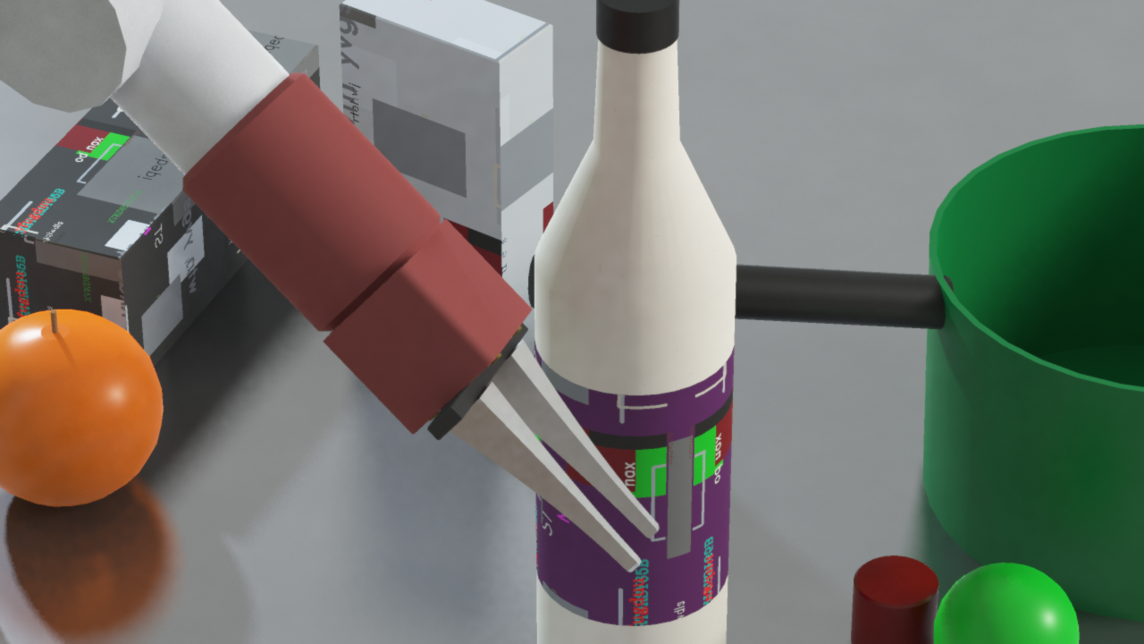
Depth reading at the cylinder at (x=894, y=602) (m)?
1.59 m.
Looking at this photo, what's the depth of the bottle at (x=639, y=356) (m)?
1.49 m.
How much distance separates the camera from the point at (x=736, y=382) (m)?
1.76 m.
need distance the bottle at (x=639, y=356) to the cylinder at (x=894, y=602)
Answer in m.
0.17 m.
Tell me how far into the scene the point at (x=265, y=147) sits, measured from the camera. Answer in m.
1.38 m.
